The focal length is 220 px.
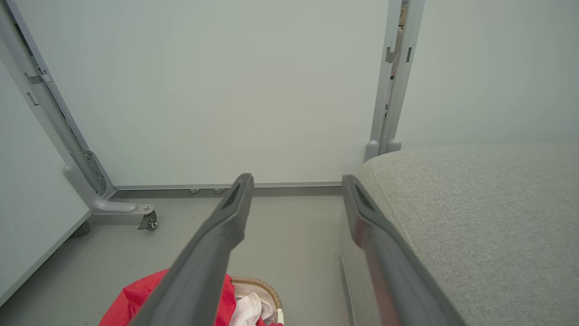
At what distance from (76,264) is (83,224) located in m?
0.16

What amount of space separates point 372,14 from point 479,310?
0.63 meters

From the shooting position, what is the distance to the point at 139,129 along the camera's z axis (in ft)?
2.42

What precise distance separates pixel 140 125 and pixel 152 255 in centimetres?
43.2

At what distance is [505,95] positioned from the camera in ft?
2.01

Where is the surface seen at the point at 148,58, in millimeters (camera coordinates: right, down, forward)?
(-404, -347, 614)

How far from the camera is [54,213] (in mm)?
631

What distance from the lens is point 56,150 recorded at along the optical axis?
0.64 metres

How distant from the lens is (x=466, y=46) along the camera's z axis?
1.821ft

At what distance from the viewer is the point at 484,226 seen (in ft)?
0.82

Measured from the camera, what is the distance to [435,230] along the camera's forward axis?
0.27m

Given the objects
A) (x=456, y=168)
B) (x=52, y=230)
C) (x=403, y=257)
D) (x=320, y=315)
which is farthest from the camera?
(x=52, y=230)

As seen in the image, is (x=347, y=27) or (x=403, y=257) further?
(x=347, y=27)

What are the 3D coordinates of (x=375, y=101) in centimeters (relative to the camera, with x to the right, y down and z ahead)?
(25.4, -23.3, 65.2)

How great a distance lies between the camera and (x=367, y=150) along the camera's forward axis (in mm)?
728

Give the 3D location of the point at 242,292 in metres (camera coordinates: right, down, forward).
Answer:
(-0.100, 0.236, 0.457)

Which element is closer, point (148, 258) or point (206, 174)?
point (148, 258)

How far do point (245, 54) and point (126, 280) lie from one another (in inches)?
29.00

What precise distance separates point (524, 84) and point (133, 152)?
1268 millimetres

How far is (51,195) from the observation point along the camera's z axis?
0.62 metres

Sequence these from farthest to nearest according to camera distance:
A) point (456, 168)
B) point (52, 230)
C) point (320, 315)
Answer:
point (52, 230) > point (320, 315) > point (456, 168)

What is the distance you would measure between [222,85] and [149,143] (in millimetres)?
349

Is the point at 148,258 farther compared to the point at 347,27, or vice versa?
the point at 148,258
